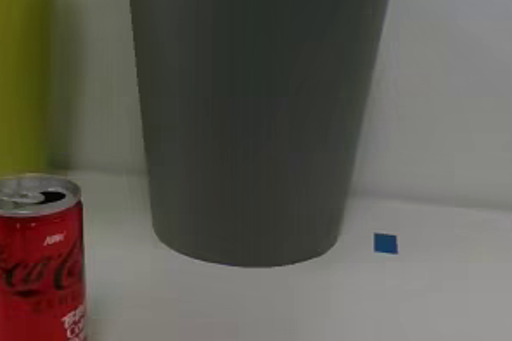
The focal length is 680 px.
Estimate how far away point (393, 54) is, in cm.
61.4
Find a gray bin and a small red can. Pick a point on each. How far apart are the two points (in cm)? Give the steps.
Gray bin: pixel (253, 94), depth: about 45.1 cm
Small red can: pixel (32, 263), depth: about 32.9 cm
Gap across the image: about 14.8 cm
Depth gap = 45.1 - 32.9 = 12.2 cm
Distance = sqrt(gap across the image^2 + depth gap^2) = sqrt(14.8^2 + 12.2^2) = 19.2 cm
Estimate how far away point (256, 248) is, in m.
0.51
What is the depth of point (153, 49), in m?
0.46
